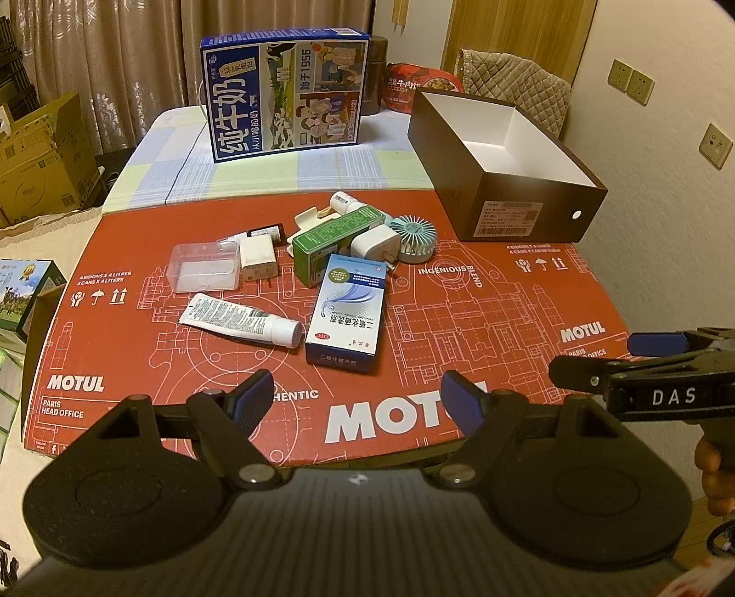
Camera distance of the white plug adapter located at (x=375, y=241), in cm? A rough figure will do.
about 38 centimeters

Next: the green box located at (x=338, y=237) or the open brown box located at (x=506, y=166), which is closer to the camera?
the green box

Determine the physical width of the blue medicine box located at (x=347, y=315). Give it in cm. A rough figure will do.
about 6 centimeters

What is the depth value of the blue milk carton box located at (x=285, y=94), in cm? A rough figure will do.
about 50 centimeters

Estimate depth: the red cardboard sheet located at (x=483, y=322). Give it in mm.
about 382 millimeters

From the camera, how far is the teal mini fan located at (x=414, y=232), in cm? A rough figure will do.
about 42 centimeters

